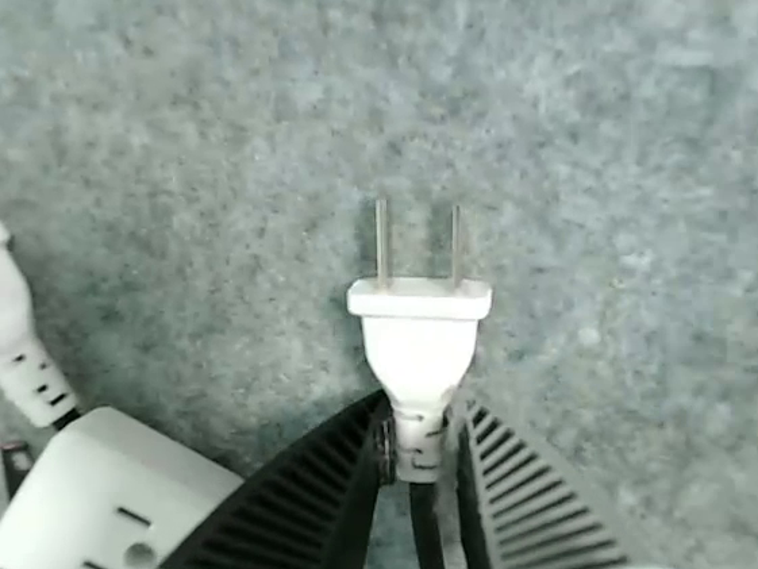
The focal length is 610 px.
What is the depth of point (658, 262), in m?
0.120
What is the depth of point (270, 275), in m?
0.130
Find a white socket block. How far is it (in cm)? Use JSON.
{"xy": [81, 516], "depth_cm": 11.9}
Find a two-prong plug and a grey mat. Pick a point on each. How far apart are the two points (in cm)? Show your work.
Two-prong plug: pixel (415, 333), depth ≈ 11.5 cm
Grey mat: pixel (649, 157), depth ≈ 11.4 cm
Offset across the image ≈ 5.4 cm
Depth offset = 11.5 − 11.4 = 0.1 cm
Straight-line distance = √(offset across the image² + depth offset²) = √(5.4² + 0.1²) = 5.4 cm
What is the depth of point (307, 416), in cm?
14.1
